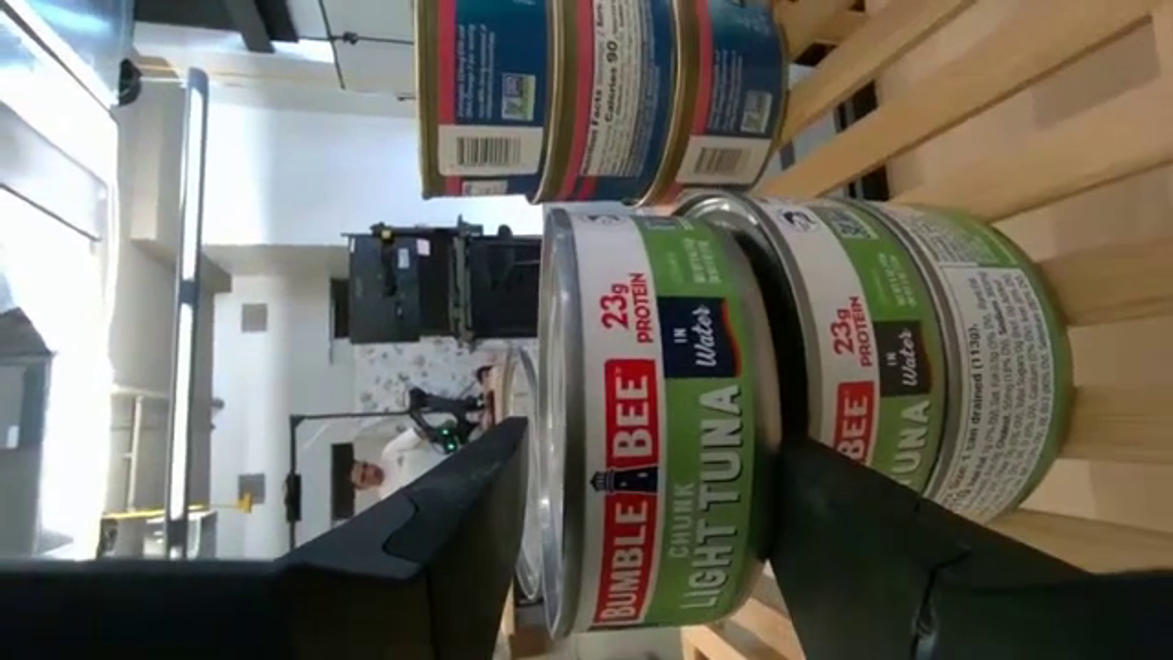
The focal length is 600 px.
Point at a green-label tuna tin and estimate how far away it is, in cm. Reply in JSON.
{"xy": [657, 393], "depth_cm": 8.6}
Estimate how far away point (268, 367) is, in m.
3.923
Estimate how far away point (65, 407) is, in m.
2.870
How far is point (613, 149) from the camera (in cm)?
20.5
